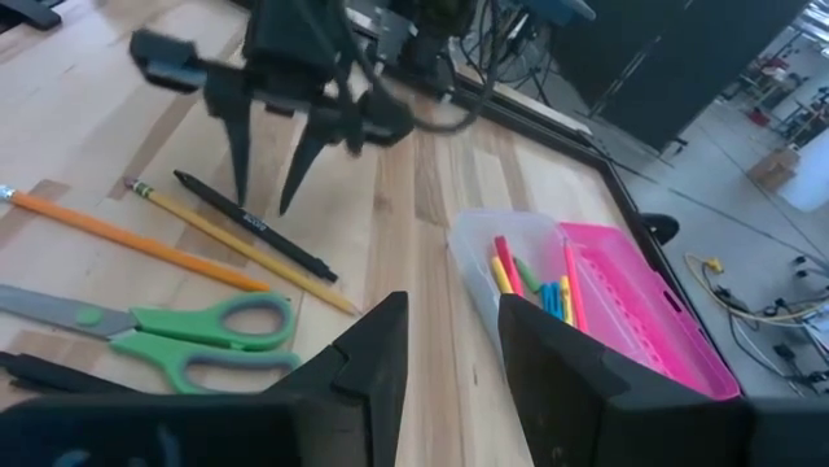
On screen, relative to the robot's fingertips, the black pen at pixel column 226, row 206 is higher.
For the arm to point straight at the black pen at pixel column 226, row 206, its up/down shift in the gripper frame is 3cm down.
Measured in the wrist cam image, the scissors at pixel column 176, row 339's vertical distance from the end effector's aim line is 8cm down.
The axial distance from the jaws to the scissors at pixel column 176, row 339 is 10cm.
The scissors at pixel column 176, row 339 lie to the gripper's left.
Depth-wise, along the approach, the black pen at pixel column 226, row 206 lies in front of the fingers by 20cm.
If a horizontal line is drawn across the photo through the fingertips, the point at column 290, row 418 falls below it.
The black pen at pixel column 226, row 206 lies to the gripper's left.
